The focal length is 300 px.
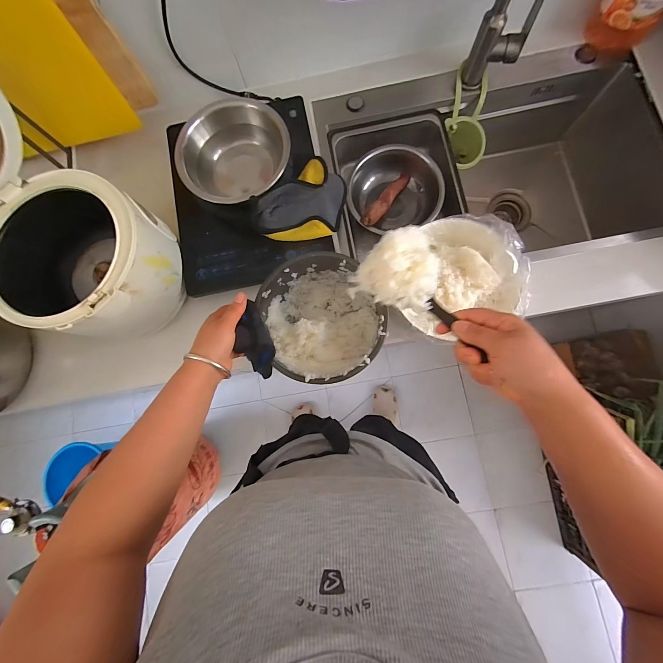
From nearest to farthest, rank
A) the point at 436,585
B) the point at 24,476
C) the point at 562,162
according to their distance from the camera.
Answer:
1. the point at 436,585
2. the point at 562,162
3. the point at 24,476

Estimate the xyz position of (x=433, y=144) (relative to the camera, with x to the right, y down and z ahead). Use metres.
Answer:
(0.223, -0.409, 0.651)

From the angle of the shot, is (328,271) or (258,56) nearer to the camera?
(328,271)

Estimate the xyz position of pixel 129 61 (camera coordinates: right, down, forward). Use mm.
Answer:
(-363, -485, 536)

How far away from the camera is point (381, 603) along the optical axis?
7.53 inches

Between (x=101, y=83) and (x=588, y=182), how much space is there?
3.483 feet

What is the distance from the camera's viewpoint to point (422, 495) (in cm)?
25.9

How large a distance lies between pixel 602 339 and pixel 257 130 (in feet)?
4.756

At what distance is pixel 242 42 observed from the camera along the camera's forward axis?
59.0 centimetres

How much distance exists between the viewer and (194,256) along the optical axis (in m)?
0.550

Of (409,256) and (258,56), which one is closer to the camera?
(409,256)

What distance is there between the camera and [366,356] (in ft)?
1.462

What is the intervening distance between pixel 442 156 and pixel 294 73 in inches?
14.37

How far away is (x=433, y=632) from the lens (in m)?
0.179

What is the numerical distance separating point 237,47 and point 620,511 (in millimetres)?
907

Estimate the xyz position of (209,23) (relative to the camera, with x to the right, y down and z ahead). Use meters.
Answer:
(-0.226, -0.567, 0.550)

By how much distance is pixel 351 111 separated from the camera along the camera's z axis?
64.3 cm

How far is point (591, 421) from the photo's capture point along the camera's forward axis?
0.262 metres

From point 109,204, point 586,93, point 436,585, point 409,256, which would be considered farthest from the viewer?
point 586,93

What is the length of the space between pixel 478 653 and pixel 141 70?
0.891m

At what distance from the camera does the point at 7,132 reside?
41.7 centimetres

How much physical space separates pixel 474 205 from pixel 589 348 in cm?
92.2

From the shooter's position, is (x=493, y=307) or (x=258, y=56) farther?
(x=258, y=56)
